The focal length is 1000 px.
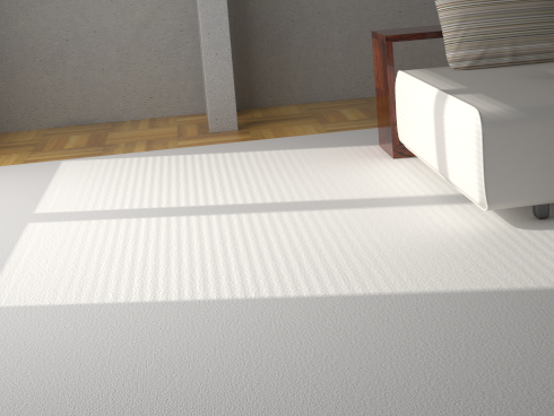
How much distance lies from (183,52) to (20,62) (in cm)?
124

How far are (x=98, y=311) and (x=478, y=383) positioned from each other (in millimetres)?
1489

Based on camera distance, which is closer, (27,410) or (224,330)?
(27,410)

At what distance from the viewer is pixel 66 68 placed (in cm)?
779

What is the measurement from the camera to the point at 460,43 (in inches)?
210

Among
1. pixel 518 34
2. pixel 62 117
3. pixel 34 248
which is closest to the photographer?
pixel 34 248

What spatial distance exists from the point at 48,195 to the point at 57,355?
239cm

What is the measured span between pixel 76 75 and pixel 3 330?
4472 mm

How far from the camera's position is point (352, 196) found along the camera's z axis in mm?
5009

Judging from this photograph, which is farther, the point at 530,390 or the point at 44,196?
the point at 44,196

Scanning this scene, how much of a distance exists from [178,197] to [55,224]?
66 cm

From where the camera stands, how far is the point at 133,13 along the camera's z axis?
774 centimetres

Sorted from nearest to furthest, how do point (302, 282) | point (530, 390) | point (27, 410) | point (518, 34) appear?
1. point (530, 390)
2. point (27, 410)
3. point (302, 282)
4. point (518, 34)

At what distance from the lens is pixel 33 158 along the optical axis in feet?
22.0

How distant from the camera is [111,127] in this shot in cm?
769

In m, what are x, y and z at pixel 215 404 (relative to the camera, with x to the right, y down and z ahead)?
(-0.17, 0.54, 2.90)

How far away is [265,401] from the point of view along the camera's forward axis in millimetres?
2883

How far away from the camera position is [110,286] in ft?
13.1

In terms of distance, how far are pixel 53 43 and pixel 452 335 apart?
5.34 m

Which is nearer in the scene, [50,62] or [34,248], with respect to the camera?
[34,248]

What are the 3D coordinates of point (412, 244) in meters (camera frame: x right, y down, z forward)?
(0.56, 0.15, 4.15)

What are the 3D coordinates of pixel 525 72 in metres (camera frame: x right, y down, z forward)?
(1.29, -0.69, 5.08)

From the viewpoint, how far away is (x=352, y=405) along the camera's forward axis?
281 centimetres
